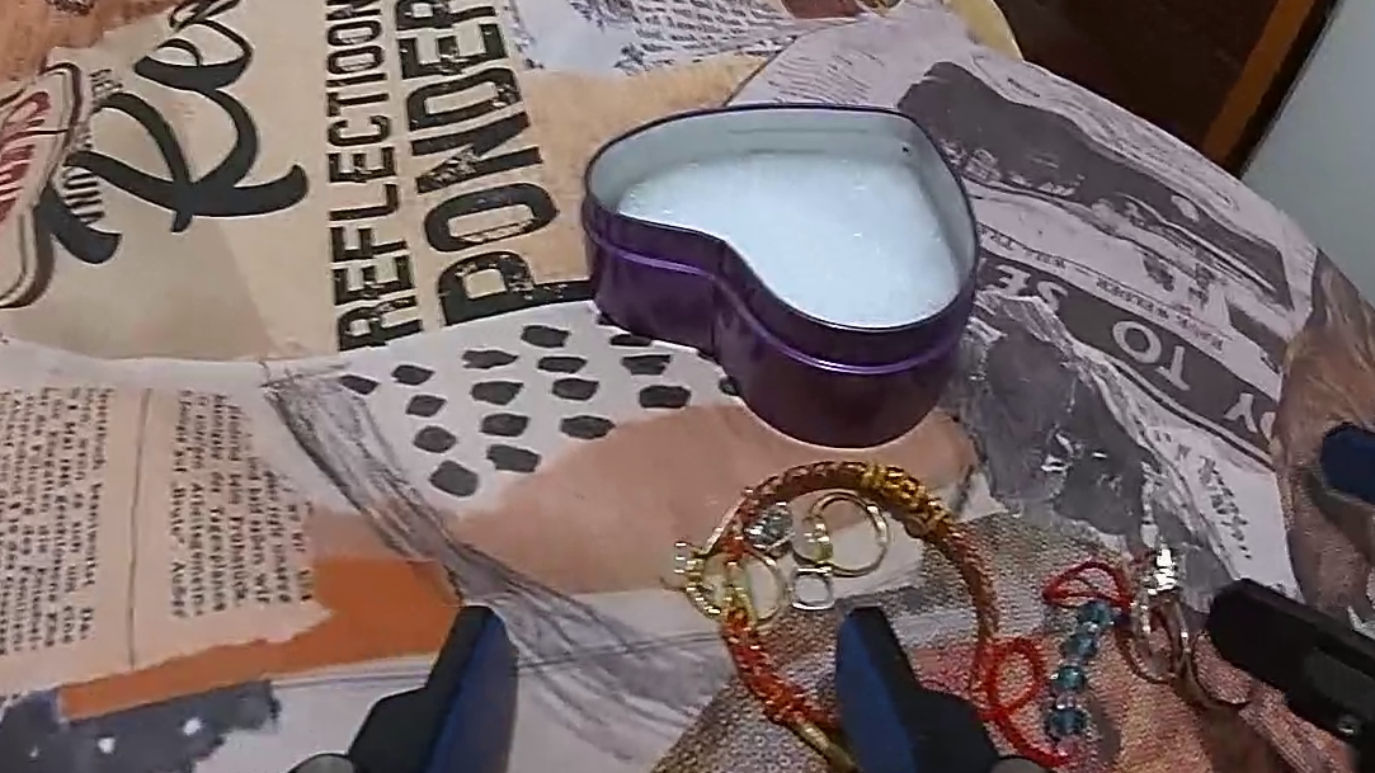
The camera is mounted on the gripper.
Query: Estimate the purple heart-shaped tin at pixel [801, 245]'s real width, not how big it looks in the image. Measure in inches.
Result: 3.7 inches.
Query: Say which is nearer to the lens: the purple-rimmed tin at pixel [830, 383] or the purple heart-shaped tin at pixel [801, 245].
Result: The purple-rimmed tin.
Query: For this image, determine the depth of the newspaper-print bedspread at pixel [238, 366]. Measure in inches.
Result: 6.9 inches.
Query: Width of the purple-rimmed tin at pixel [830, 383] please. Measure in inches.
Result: 3.7 inches.
